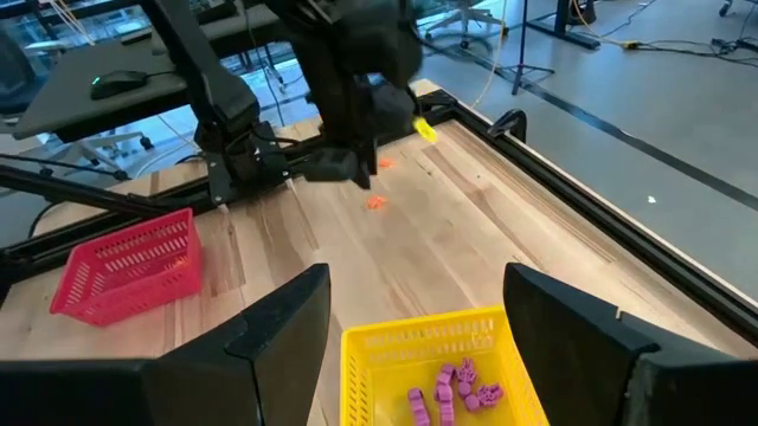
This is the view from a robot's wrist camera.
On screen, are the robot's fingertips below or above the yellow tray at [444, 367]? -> The robot's fingertips appear above the yellow tray at [444, 367] in the camera image.
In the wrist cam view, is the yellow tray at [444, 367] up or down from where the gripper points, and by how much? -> Shift 20 centimetres down to line up.
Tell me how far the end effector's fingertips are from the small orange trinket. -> 45 centimetres.
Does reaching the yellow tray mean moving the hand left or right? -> Right, judging by the image.
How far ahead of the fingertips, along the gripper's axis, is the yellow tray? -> 18 centimetres more.
